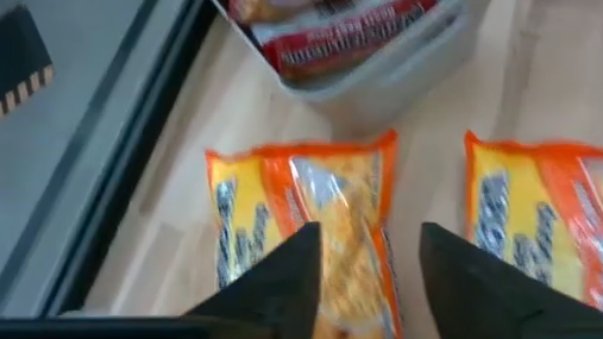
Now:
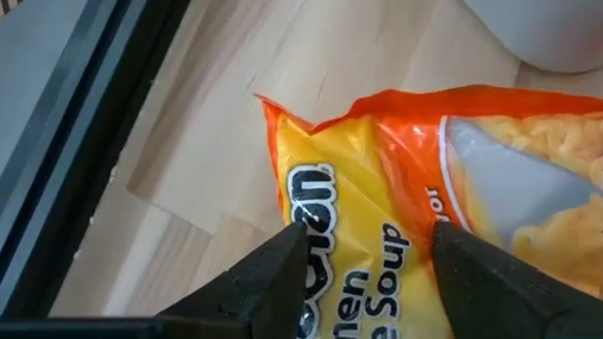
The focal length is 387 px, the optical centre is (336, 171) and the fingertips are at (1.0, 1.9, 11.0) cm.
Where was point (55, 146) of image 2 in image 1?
[103, 188]
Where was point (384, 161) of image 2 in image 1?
[264, 177]
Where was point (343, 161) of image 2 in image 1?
[240, 179]
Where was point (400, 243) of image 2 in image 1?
[264, 213]
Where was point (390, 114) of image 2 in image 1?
[268, 155]
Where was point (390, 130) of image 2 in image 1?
[268, 161]
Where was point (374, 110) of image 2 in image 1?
[261, 153]
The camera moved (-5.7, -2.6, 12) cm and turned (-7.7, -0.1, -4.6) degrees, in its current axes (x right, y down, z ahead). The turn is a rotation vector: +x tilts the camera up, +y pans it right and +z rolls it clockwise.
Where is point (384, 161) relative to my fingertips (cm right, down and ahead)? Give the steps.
Same point in image 1: (264, 177)
Lens distortion: small
With the camera's turn undone = (264, 177) rotated by (7.7, 0.1, 4.6) degrees = (266, 119)
Shift in x = 266 - 384 = -118 px
Pixels from centre = 266 - 336 = -70 px
Depth = (focal length * move right - pixels from centre * move ahead) / shift = (387 * (-5.7) - (-70) * 12) / (-118) = (-2205.9 - (-840)) / (-118) = -1365.9 / (-118) = 11.6 cm
Right of the camera = (x - centre x) * depth / focal length = (384 - 336) * 11.6 / 387 = 1.4 cm
Down from the camera = (y - centre y) * depth / focal length = (161 - 171) * 11.6 / 387 = -0.3 cm
From the fingertips = (right, down, depth) - fingertips = (1.4, -0.3, 11.6) - (1.0, 1.9, 11.0) = (0.4, -2.2, 0.6) cm
Between the fingers? no
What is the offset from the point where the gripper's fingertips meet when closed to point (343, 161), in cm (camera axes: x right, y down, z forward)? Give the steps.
Same point in image 1: (240, 179)
Lens distortion: small
With the camera's turn undone = (240, 179) rotated by (7.7, 0.1, 4.6) degrees = (242, 119)
Shift in x = 242 - 343 = -101 px
Pixels from centre = 242 - 336 = -94 px
Depth = (focal length * move right - pixels from centre * move ahead) / shift = (387 * (-5.7) - (-94) * 12) / (-101) = (-2205.9 - (-1128)) / (-101) = -1077.9 / (-101) = 10.7 cm
Right of the camera = (x - centre x) * depth / focal length = (343 - 336) * 10.7 / 387 = 0.2 cm
Down from the camera = (y - centre y) * depth / focal length = (161 - 171) * 10.7 / 387 = -0.3 cm
From the fingertips = (right, down, depth) - fingertips = (0.2, -0.3, 10.7) - (1.0, 1.9, 11.0) = (-0.8, -2.2, -0.3) cm
Between the fingers? no
